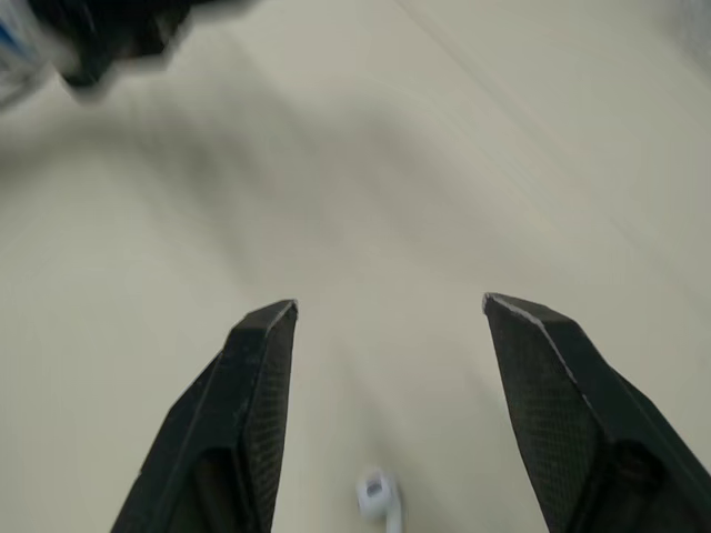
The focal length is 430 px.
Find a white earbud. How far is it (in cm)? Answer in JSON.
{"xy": [379, 496], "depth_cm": 15.9}
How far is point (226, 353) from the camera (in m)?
0.071
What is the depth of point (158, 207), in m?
0.242
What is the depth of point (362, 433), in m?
0.164
